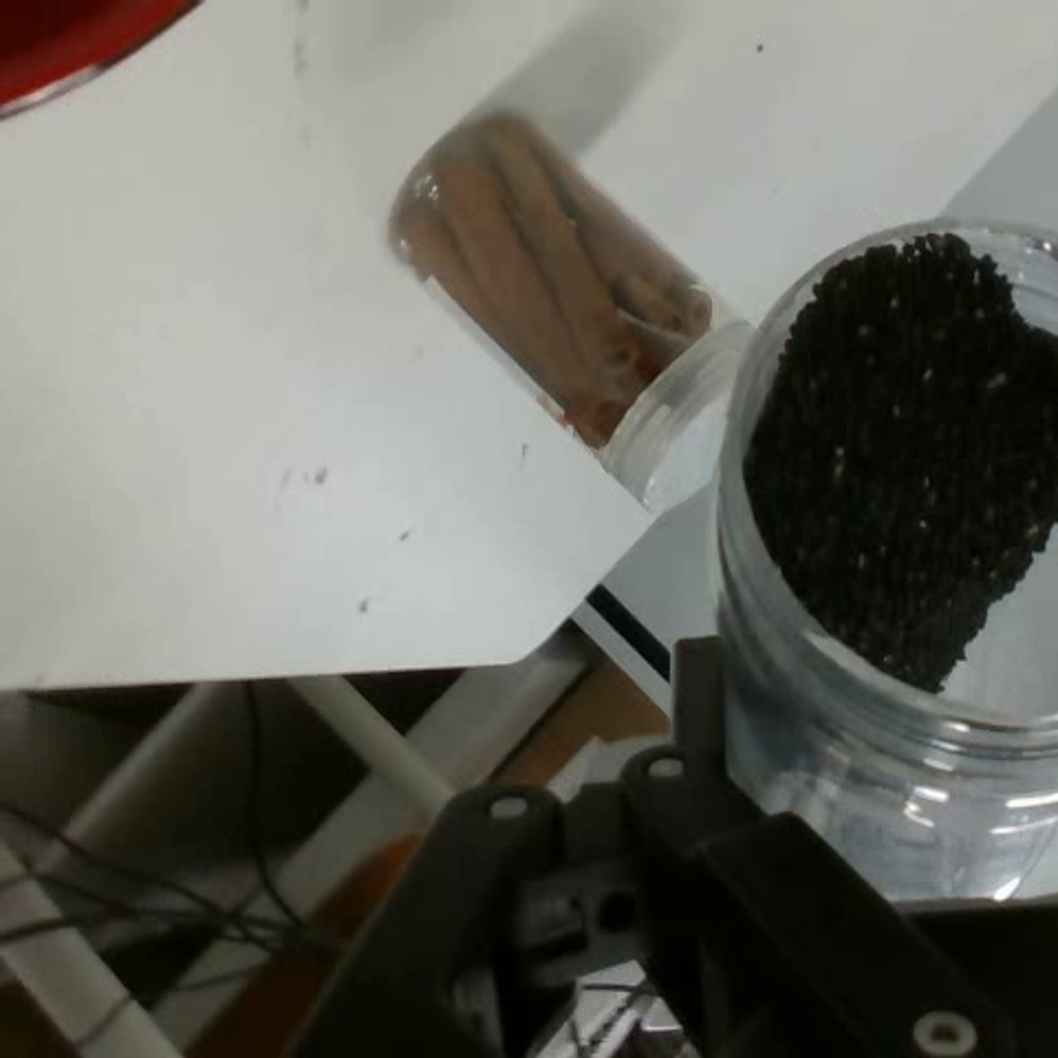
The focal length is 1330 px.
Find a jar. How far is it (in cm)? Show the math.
Location: (589, 314)
Edge pixels: (511, 372), (650, 233)
Apparent size = √((650 - 511)² + (372 - 233)²) = 197 px
True size ≈ 6.0 cm
Distance = focal length · true size / apparent size = 1330 · 6.0 / 197 = 40.5 cm
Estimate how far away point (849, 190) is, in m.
0.70
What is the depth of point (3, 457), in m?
0.36
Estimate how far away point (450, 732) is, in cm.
128.5
